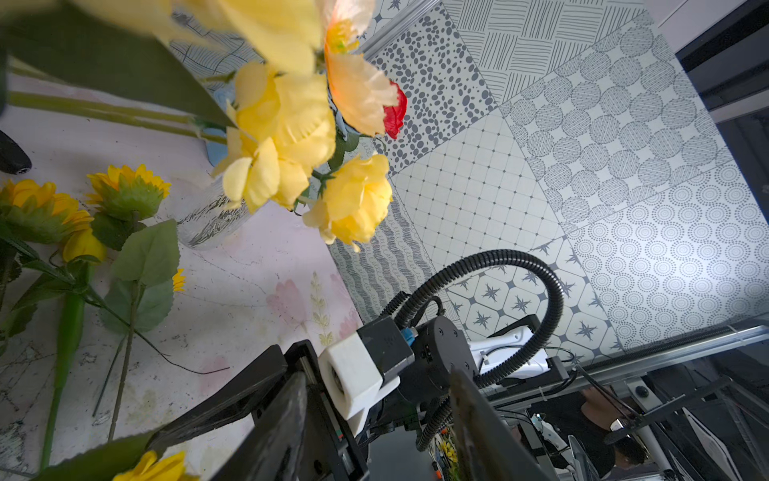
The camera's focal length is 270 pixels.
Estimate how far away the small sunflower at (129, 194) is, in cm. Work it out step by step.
Real size ≈ 6.7 cm
Endpoints: (128, 167), (130, 219)
Size in pixels = √((130 - 128)² + (219 - 167)²) = 52 px
Distance from the camera = focal length × real size / size in pixels = 270 × 6.7 / 52 = 34.8 cm
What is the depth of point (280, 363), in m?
0.194
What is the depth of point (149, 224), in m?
0.419
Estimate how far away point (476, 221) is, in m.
0.749
